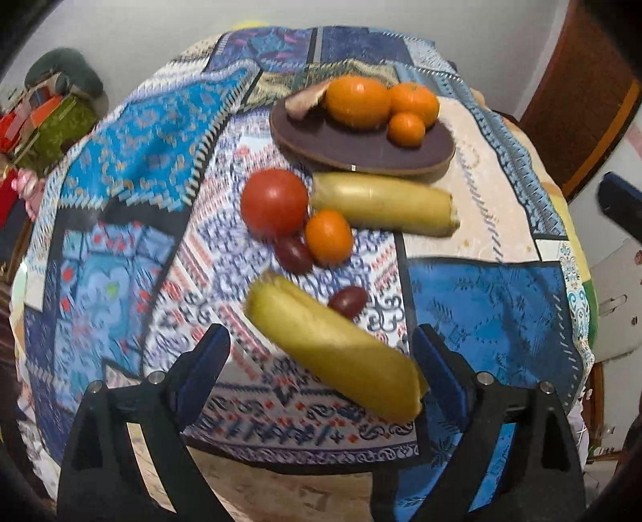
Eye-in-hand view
* **depth reading for the red tomato located at (275,202):** 15.0 cm
* **viewer distance to the long yellow fruit located at (381,205):** 16.1 cm
* **depth margin the surface at (368,60) over the surface at (319,415):** 23.1 cm
* **the surface at (279,62) vs the surface at (217,166) farther:** The surface at (279,62)
